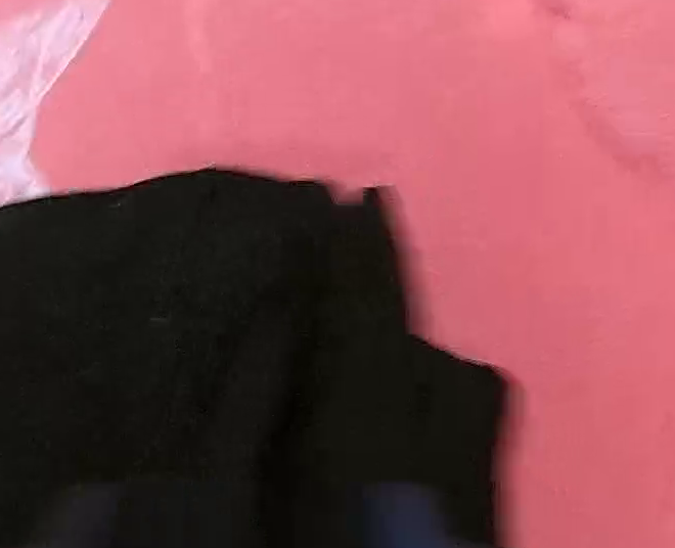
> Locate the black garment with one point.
96,379
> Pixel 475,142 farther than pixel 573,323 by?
about 5.3 cm
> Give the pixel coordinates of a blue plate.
can't see any blue plate
